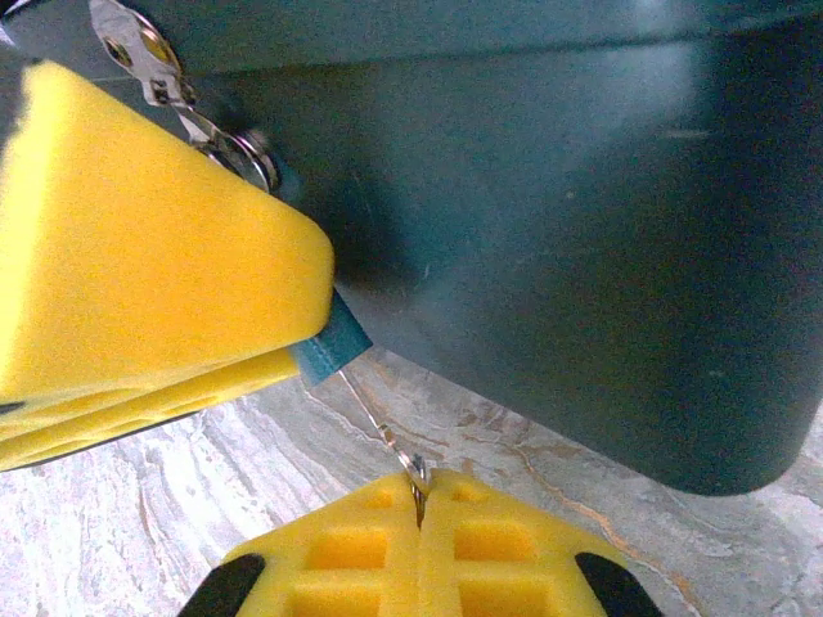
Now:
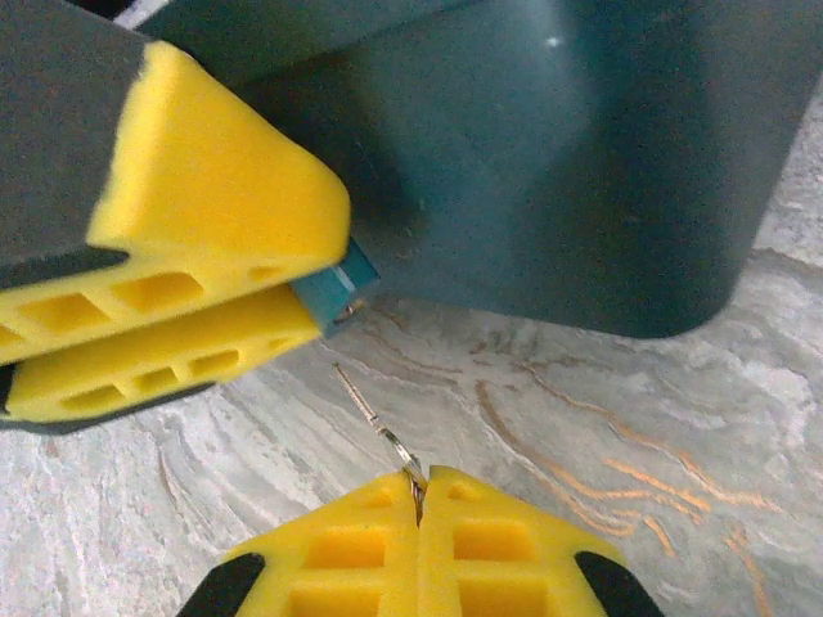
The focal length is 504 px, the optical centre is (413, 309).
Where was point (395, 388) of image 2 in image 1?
[378, 453]
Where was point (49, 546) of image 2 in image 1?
[32, 574]
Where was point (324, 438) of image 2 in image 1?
[304, 499]
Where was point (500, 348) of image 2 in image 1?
[491, 424]
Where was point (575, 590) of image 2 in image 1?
on the gripper
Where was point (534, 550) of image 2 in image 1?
on the gripper
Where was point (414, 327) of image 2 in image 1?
[401, 384]
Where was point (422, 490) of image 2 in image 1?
on the gripper
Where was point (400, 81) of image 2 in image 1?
moved
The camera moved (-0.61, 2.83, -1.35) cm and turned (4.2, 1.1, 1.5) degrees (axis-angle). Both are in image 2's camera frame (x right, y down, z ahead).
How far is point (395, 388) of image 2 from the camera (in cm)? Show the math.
Match in image 1: (378, 453)
Lens distortion: small
Without the rotation = (378, 453) rotated by (-4.2, -1.1, -1.5) degrees = (372, 495)
Shift in y = 495 - 388 = 107 px
Pixels from centre = 495 - 309 = 186 px
Depth = (focal length * move down - pixels from centre * move ahead) / shift = (504 * 2.83 - 186 * (-1.35)) / 107 = (1426.32 - (-251.1)) / 107 = 1677.42 / 107 = 15.7 cm
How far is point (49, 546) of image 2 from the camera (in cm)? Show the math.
Match in image 1: (32, 574)
Lens distortion: small
Without the rotation = (32, 574) rotated by (-4.2, -1.1, -1.5) degrees = (7, 639)
Shift in y = 639 - 546 = 93 px
Pixels from centre = 639 - 309 = 330 px
Depth = (focal length * move down - pixels from centre * move ahead) / shift = (504 * 2.83 - 330 * (-1.35)) / 93 = (1426.32 - (-445.5)) / 93 = 1871.82 / 93 = 20.1 cm
